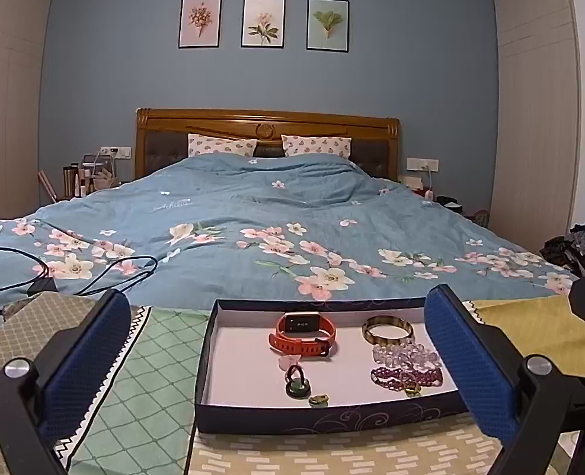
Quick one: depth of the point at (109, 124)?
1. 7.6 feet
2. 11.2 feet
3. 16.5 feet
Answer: 1.
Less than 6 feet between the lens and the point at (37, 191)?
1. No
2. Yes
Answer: 1.
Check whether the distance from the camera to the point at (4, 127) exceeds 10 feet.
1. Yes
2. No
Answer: 2.
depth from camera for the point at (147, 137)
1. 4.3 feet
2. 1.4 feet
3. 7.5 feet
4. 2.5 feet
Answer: 3.
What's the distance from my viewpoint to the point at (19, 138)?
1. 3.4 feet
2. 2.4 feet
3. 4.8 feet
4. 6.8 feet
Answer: 4.
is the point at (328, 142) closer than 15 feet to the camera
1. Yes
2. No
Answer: 1.
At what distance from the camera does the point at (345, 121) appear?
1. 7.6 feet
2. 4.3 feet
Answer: 1.
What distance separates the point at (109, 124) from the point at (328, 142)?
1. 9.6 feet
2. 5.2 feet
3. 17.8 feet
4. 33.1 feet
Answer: 2.
